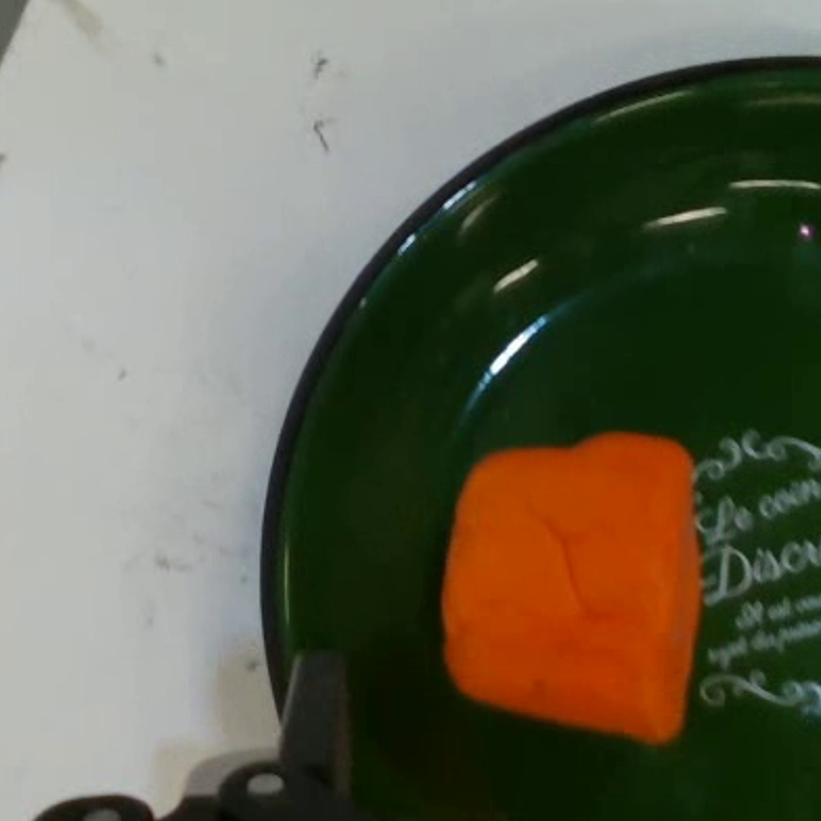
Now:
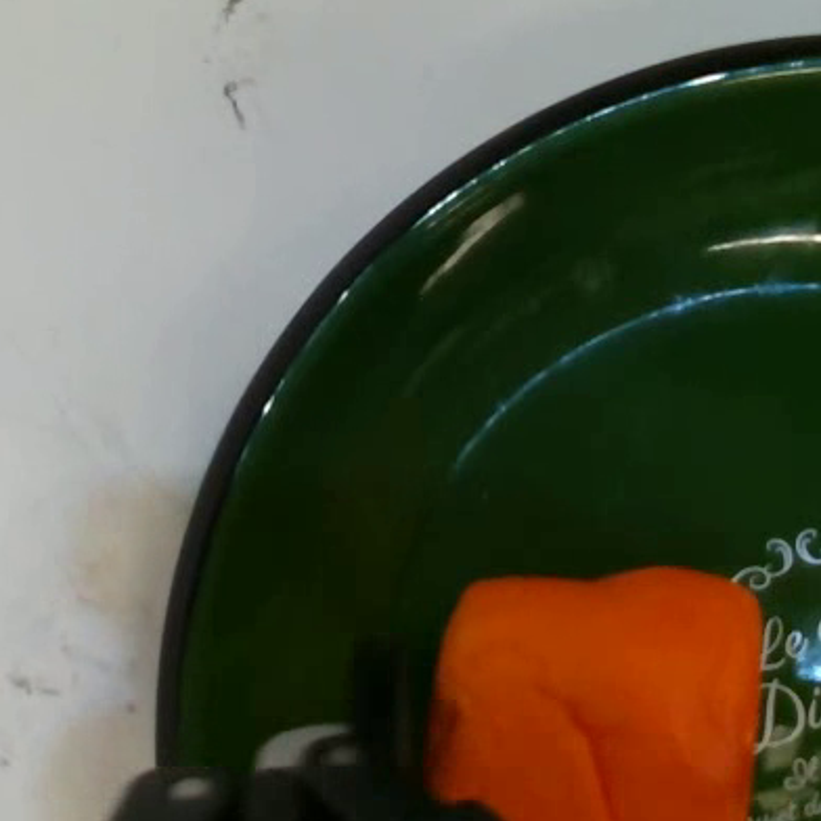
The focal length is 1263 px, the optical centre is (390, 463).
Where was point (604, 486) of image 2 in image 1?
[594, 403]
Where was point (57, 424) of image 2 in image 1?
[190, 374]
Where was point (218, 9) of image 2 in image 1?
[310, 70]
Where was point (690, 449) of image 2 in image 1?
[659, 373]
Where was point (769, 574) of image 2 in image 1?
[723, 467]
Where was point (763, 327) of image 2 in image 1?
[713, 280]
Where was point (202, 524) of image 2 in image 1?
[291, 426]
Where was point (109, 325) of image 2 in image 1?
[228, 301]
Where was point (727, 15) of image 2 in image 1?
[689, 54]
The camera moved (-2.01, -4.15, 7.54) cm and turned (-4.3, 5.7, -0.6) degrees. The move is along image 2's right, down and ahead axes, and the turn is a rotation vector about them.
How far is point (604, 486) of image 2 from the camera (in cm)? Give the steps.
Same point in image 1: (594, 403)
Lens distortion: small
Without the rotation = (594, 403) rotated by (4.3, -5.7, 0.6) degrees = (469, 310)
Disparity in y = 310 − 486 = -176 px
Pixels from centre = 310 − 463 = -153 px
Depth = (focal length × move down − pixels from centre × move ahead) ÷ disparity = (1263 × (-4.15) − (-153) × 7.54) ÷ (-176) = (-5241.45 − (-1153.62)) ÷ (-176) = -4087.83 ÷ (-176) = 23.2 cm
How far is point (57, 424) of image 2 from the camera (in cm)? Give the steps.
Same point in image 1: (190, 374)
Lens distortion: small
Without the rotation = (190, 374) rotated by (4.3, -5.7, 0.6) degrees = (58, 272)
Disparity in y = 272 − 424 = -152 px
Pixels from centre = 272 − 463 = -191 px
Depth = (focal length × move down − pixels from centre × move ahead) ÷ disparity = (1263 × (-4.15) − (-191) × 7.54) ÷ (-152) = (-5241.45 − (-1440.14)) ÷ (-152) = -3801.31 ÷ (-152) = 25.0 cm
